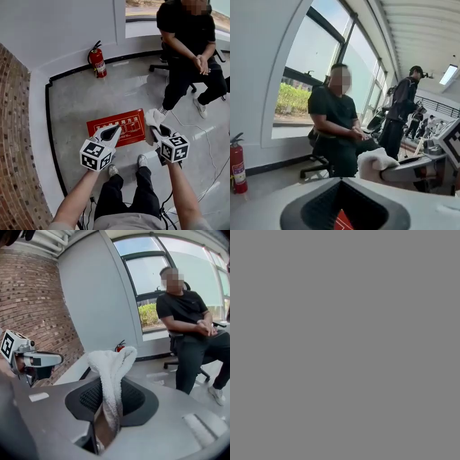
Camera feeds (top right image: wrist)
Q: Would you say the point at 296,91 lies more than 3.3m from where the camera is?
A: no
